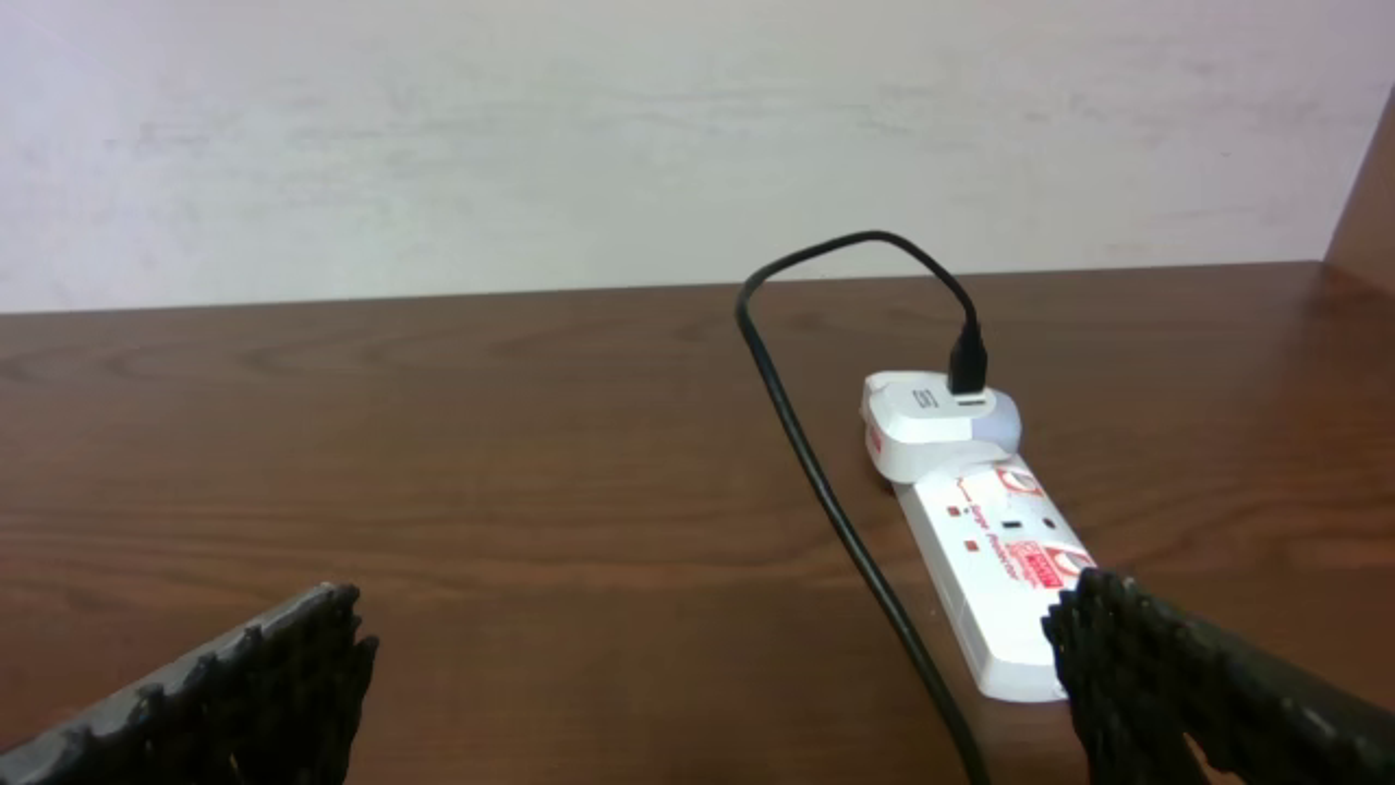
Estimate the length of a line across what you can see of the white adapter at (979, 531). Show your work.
Real size ≈ 6.2 cm
Opposite edges: (923, 558), (1048, 499)
Size in the image = √((1048 − 923)² + (558 − 499)²) = 138 px
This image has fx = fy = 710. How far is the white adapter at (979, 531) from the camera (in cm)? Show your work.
Depth = focal length × real size / size in the image = 710 × 6.2 / 138 = 31.9 cm
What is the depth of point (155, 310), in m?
0.626
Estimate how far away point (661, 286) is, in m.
0.613
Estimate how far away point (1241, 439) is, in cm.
39.3
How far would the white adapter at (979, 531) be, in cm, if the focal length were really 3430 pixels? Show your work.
Depth = focal length × real size / size in the image = 3430 × 6.2 / 138 = 154.1 cm
